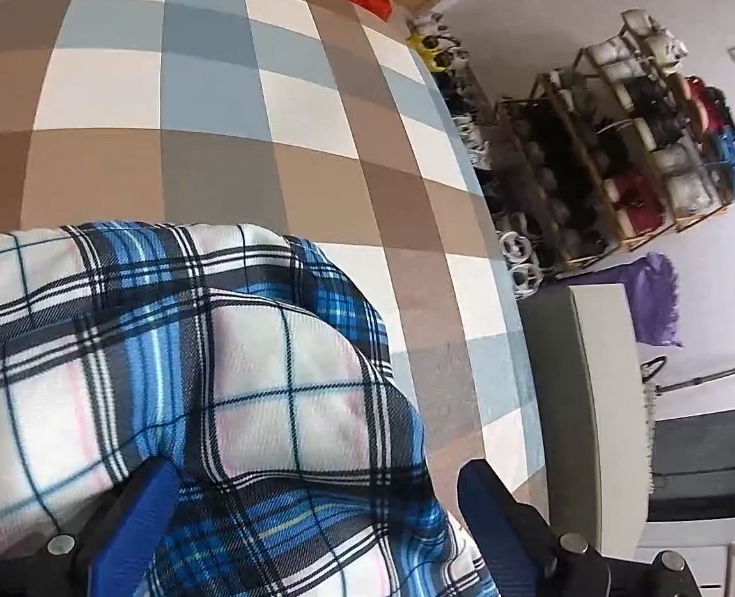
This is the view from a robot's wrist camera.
From the camera, how far is the spot at pixel (578, 146)?
Answer:
It's about 0.969 meters away.
From the camera, how far is the spot at pixel (637, 291)?
Answer:
It's about 0.854 meters away.
From the camera, how far is the spot at pixel (594, 166)?
Answer:
It's about 0.930 meters away.
